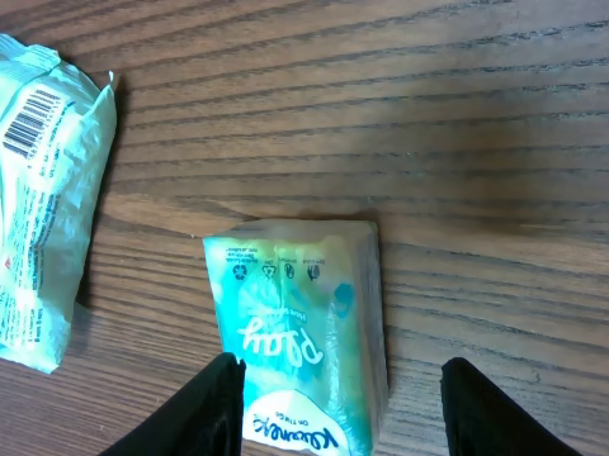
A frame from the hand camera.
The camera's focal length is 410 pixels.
Q: In the tool frame, what's the up-or-down component of the offset to the barcode from the tool axis? Reply in plain English.
A: You need 4.2 cm up.
Q: In the tool frame, what's the up-or-down component of the offset to the packet at (32,112) from the tool axis? Reply in plain English.
A: You need 4.9 cm up.
Q: Which side of the fingers is the barcode on, and how far over? Reply in plain English.
A: I'd say 11.2 cm left.
Q: Would the hand remain short of the barcode following a 9 cm forward move along its axis? True or false?
A: False
